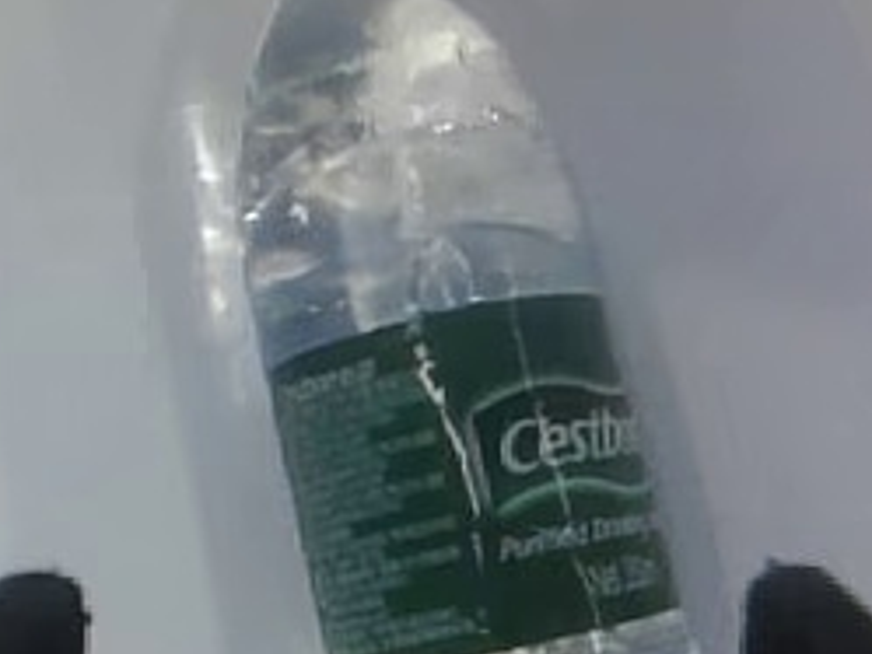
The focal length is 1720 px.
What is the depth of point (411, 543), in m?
0.265
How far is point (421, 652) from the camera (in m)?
0.263
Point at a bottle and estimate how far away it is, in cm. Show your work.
Position in the image: (506, 638)
Edges: (266, 370), (601, 297)
Apparent span = sqrt((601 - 266)**2 + (370 - 297)**2) = 343 px
True span ~ 5.7 cm
Depth = focal length * true span / apparent span = 1720 * 5.7 / 343 = 28.6 cm
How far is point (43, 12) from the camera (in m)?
0.335
